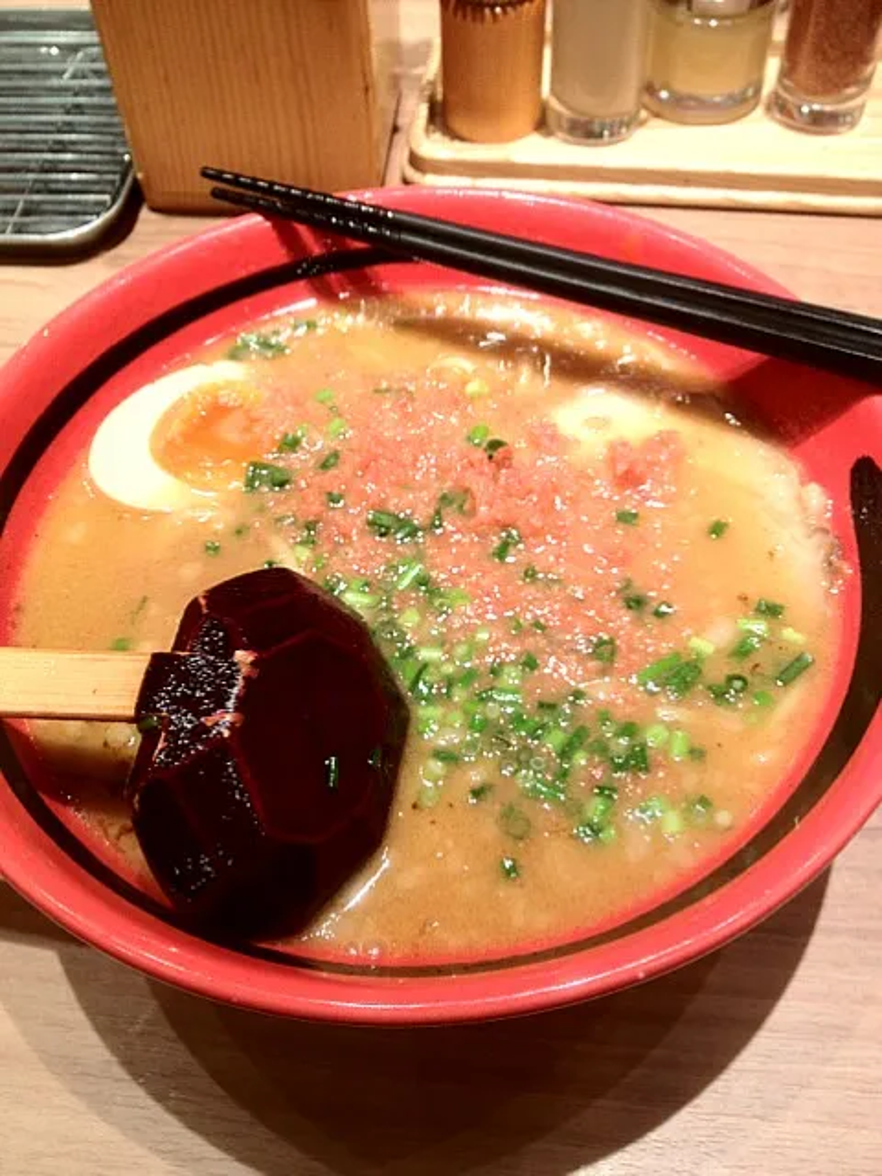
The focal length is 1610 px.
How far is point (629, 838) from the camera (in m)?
0.31
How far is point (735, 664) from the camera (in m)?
0.33
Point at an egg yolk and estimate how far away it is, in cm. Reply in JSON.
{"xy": [212, 436], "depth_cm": 37.7}
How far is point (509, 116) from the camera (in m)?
0.45
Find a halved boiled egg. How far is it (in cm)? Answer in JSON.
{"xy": [180, 438], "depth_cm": 37.5}
